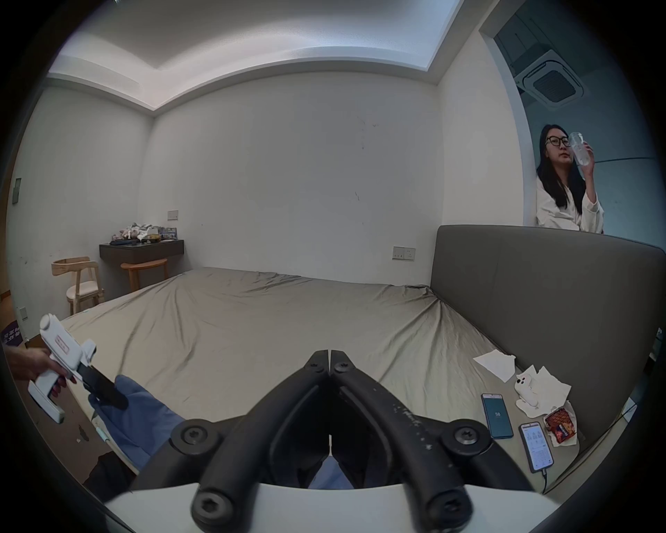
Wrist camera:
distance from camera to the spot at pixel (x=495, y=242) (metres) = 0.68
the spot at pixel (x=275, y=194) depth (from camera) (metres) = 1.42
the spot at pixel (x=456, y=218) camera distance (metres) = 1.15
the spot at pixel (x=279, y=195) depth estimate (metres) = 1.42
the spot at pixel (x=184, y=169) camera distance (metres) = 1.42
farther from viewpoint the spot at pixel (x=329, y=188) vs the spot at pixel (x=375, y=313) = spot at pixel (x=329, y=188)
